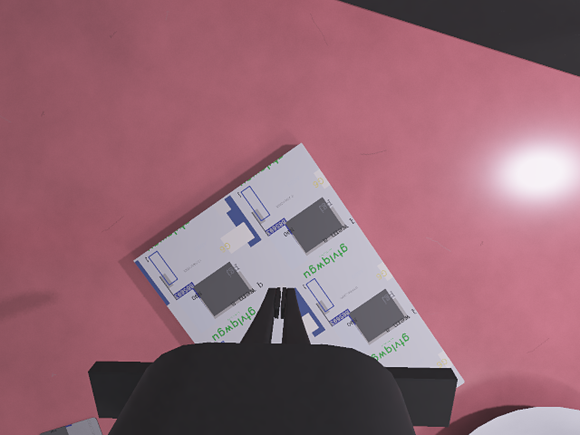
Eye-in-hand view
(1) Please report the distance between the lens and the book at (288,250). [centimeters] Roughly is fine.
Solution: Depth: 28 centimeters.
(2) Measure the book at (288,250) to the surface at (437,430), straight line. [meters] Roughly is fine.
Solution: About 0.21 meters apart.
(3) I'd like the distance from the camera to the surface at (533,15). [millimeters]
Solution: Maybe 584 millimeters.
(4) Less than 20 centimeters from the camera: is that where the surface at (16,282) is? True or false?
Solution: false
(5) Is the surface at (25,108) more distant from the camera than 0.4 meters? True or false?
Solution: false
